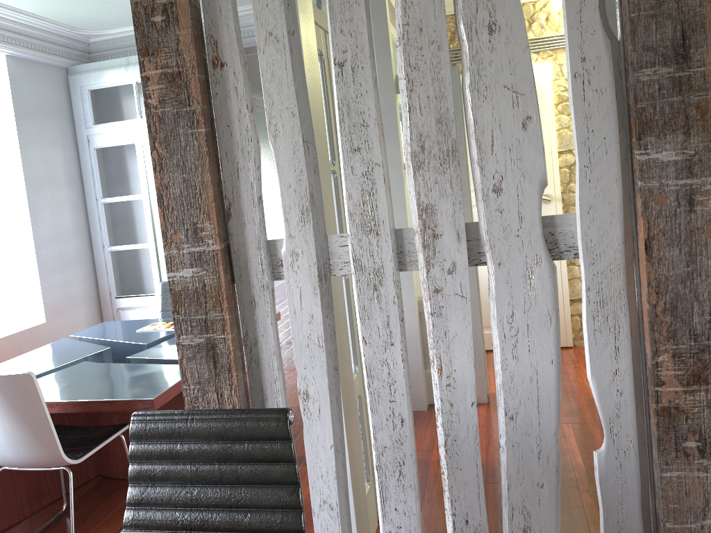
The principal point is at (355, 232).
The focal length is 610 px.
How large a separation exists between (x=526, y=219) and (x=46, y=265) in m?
4.46

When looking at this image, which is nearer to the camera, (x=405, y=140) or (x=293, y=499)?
(x=293, y=499)

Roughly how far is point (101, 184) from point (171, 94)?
14.5 ft

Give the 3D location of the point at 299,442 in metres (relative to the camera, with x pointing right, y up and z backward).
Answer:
(-0.34, -1.28, -3.73)

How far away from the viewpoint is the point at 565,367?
4549 millimetres

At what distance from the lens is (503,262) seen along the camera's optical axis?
5.29ft

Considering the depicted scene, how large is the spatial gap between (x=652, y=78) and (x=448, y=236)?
62 cm

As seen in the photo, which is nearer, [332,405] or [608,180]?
[608,180]

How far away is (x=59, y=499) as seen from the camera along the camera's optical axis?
3323 mm

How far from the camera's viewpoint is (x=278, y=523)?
1.41m

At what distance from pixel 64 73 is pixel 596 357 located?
205 inches

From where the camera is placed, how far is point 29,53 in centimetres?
486

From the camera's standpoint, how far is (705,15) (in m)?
1.41

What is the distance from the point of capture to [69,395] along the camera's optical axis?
2.95 meters

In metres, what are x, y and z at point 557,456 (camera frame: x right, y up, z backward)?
(0.54, -0.60, -1.64)

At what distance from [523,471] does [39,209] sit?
4496 mm

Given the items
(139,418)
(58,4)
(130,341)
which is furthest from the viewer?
(58,4)

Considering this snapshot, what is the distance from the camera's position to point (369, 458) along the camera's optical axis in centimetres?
268

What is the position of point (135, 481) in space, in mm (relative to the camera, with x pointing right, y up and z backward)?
(-541, -616, -1514)

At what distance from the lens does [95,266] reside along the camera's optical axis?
5.52 m

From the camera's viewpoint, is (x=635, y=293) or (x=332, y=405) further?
(x=332, y=405)

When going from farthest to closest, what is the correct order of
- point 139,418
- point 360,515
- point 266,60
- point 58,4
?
1. point 58,4
2. point 360,515
3. point 266,60
4. point 139,418

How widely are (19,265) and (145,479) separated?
4.01 meters
